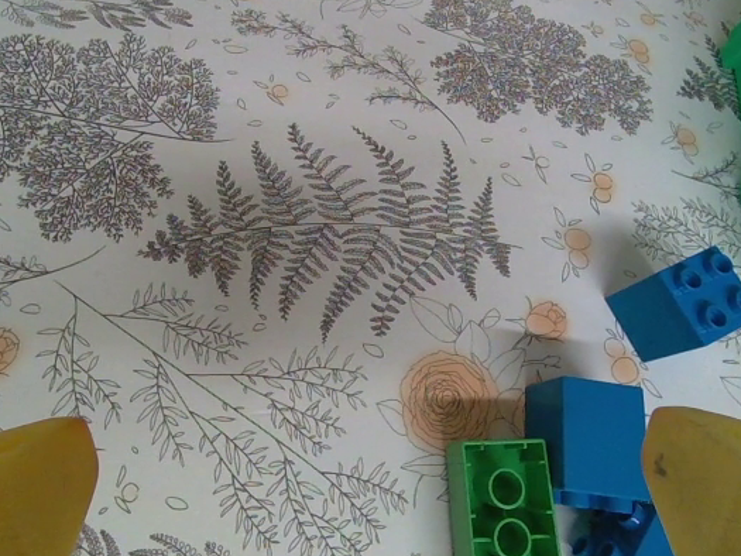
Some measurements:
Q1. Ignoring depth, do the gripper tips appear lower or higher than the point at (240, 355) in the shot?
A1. lower

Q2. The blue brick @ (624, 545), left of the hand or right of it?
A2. right

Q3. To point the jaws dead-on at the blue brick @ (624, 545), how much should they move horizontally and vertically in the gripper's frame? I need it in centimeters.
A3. right 8.8 / down 10.2

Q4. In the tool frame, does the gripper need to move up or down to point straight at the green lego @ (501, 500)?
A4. down

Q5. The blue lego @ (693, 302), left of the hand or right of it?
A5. right

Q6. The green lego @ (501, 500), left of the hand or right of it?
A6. right

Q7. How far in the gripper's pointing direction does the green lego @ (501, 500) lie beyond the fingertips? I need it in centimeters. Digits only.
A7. 6.4

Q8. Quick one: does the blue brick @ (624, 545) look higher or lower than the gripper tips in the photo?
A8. lower

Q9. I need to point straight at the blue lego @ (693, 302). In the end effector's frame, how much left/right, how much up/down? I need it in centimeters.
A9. right 12.6 / down 4.1

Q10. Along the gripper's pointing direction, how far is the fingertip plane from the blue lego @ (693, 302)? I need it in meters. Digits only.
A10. 0.108

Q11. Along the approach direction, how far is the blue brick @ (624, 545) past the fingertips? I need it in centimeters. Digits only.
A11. 5.1

